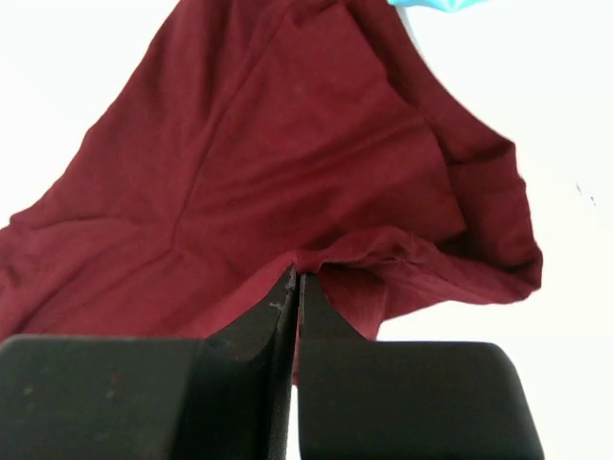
Query: what depth is the point at [354, 264] at
(1) 20.3 centimeters
(2) 9.9 centimeters
Result: 1
Query: what depth is the cloth at pixel [287, 163] at
(1) 24.6 centimeters
(2) 84.6 centimeters
(3) 45.6 centimeters
Result: 1
Query: what depth is the point at [366, 83] at
(1) 21.3 centimeters
(2) 40.3 centimeters
Result: 1
